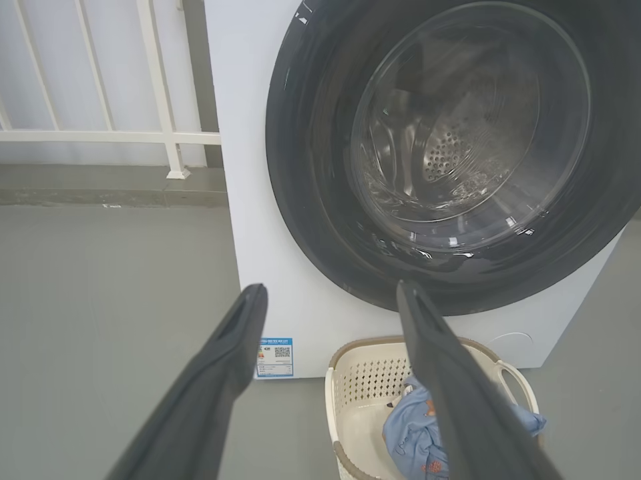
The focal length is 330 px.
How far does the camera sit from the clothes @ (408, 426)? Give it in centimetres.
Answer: ~47.1 cm.
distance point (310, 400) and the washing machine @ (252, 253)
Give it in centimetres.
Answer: ~30.4 cm.
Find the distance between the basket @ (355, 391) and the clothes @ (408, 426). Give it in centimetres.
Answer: ~12.2 cm.
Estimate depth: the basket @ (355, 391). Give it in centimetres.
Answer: ~57.5 cm.
